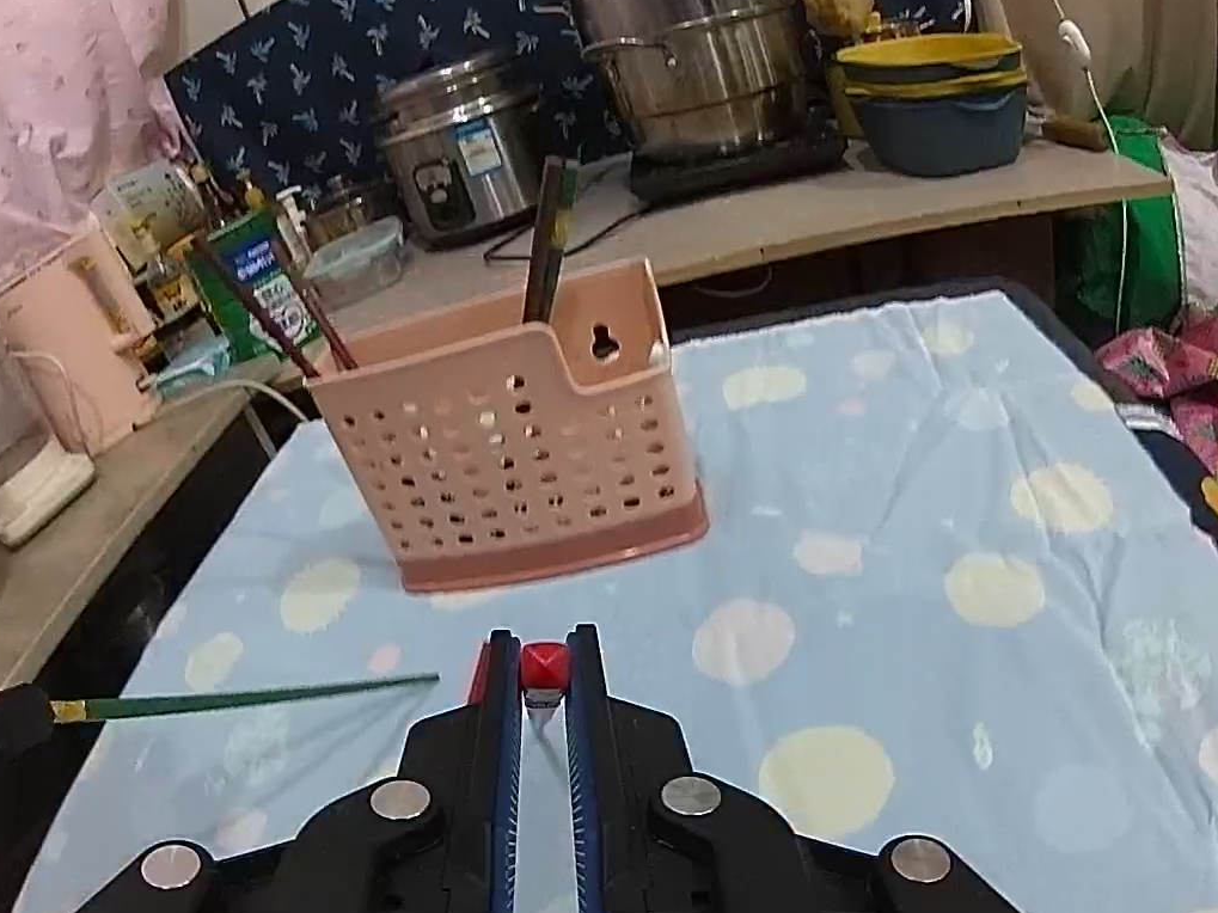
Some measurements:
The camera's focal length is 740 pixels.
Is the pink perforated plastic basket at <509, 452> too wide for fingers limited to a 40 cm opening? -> No
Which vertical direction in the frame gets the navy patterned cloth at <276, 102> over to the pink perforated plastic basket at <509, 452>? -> Down
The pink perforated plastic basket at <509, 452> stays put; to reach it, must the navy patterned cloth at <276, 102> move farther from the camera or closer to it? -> Closer
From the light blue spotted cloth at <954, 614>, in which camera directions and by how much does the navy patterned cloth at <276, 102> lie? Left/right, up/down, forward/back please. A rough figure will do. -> Left: 69 cm, up: 76 cm, forward: 91 cm
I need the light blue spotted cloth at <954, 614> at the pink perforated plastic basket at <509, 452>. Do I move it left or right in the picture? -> Left
